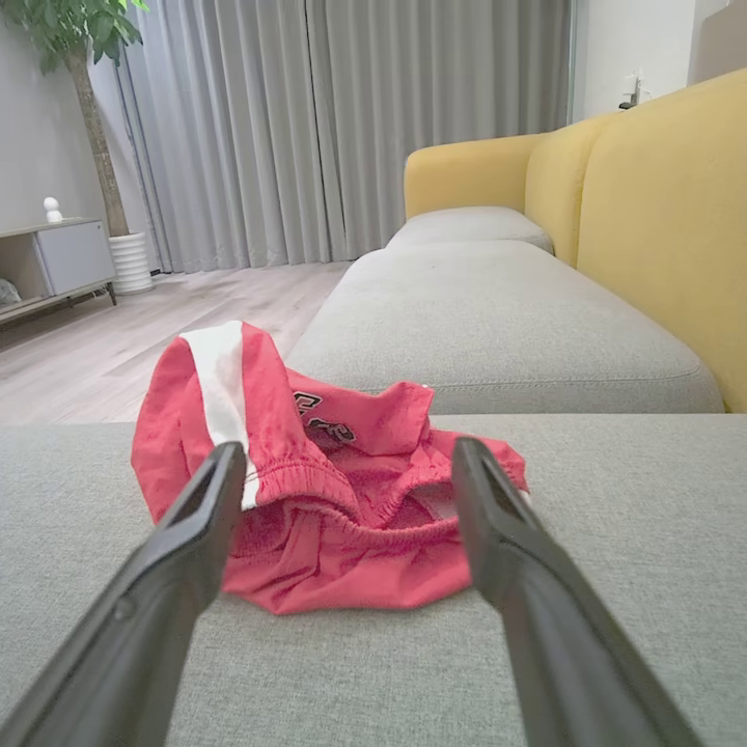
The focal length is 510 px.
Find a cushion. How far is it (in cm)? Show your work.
Location: (472, 317)
Endpoints: (309, 326), (658, 326)
Span in pixels = 658 − 309 = 349 px
Real span ≈ 51.2 cm
Distance from the camera = focal length × real span ÷ span in pixels = 510 × 51.2 ÷ 349 = 74.8 cm
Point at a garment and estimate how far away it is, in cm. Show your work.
Location: (343, 543)
Endpoints: (265, 607), (342, 389)
Span in pixels = √((342 − 265)² + (607 − 389)²) = 231 px
Real span ≈ 12.2 cm
Distance from the camera = focal length × real span ÷ span in pixels = 510 × 12.2 ÷ 231 = 26.9 cm
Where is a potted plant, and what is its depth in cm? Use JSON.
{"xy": [72, 27], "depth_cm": 273.4}
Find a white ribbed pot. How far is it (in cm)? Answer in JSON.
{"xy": [127, 245], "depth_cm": 315.8}
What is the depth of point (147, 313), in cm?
272.2
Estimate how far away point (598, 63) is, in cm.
233.4
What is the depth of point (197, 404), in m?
0.267
